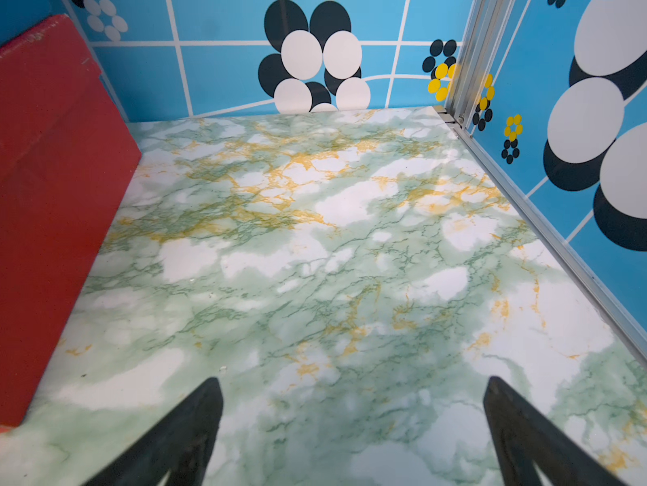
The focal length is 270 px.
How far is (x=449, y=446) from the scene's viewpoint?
147mm

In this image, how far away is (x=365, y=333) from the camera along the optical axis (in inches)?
7.36

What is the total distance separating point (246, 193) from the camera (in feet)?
0.911

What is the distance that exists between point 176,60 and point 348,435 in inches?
16.70

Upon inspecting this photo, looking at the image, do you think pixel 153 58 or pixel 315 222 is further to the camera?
pixel 153 58

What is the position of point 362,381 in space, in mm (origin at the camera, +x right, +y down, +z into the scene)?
(26, 80, 169)

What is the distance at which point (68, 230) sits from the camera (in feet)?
0.657

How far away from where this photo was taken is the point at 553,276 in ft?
0.706

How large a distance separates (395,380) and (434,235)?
129 millimetres

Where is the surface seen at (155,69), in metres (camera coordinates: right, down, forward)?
(-0.210, -0.204, 0.358)

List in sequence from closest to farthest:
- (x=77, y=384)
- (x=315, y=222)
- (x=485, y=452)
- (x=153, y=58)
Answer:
(x=485, y=452)
(x=77, y=384)
(x=315, y=222)
(x=153, y=58)

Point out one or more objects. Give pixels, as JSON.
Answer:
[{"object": "red shoebox", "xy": [18, 189]}]

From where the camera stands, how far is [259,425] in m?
0.157

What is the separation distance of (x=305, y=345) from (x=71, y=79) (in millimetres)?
253

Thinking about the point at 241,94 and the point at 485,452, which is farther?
the point at 241,94

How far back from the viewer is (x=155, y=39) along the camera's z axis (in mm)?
338

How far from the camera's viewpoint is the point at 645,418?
151 mm

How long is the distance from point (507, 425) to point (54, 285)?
0.247 m
